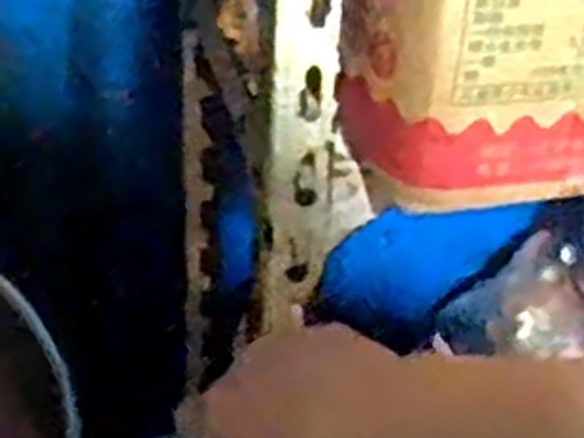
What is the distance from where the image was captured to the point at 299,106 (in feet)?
1.87

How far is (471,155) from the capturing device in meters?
0.56

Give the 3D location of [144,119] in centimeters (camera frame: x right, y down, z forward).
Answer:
(-11.7, -7.9, 93.9)

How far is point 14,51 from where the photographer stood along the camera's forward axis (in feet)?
3.00

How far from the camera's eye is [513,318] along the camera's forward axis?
1045mm

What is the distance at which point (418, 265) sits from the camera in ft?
3.69

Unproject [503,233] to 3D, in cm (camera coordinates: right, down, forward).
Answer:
(20.4, 1.4, 111.1)

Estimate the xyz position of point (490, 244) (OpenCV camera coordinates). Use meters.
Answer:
(0.191, 0.025, 1.111)

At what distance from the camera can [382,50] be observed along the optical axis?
1.798 ft

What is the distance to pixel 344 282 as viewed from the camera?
114.9 cm

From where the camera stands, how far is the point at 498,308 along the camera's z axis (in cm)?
106.7

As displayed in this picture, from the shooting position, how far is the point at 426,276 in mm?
1128
